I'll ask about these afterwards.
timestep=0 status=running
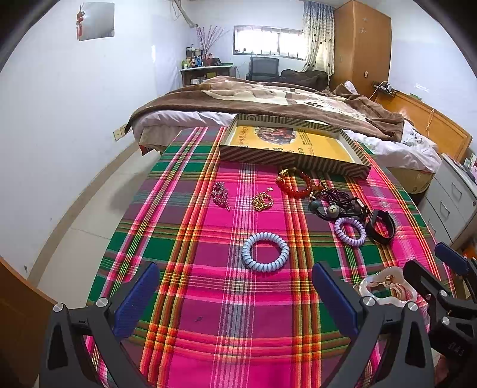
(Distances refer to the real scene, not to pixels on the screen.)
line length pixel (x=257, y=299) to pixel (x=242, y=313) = 0.022m
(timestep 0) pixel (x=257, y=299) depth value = 0.170m
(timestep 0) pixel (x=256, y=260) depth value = 0.204m
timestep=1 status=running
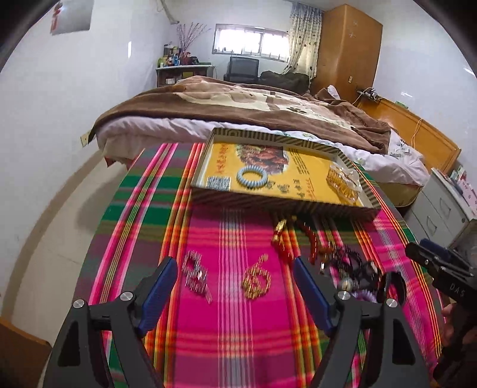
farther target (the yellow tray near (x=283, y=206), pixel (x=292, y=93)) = Pixel (x=292, y=93)
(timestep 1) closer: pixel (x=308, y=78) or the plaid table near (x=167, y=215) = The plaid table near (x=167, y=215)
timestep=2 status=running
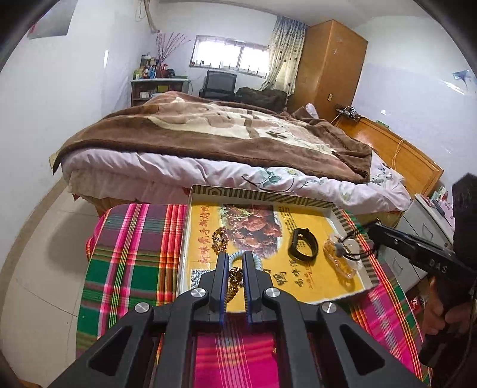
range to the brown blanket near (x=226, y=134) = 0.832m
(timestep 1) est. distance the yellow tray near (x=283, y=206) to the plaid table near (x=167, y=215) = 0.162m
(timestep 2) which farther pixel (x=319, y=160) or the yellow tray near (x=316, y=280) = Pixel (x=319, y=160)
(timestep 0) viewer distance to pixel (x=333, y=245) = 0.215m
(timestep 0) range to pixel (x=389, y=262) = 0.186m
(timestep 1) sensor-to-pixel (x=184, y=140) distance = 0.624m
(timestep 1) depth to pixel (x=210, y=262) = 0.199m
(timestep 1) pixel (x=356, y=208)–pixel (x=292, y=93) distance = 1.924m
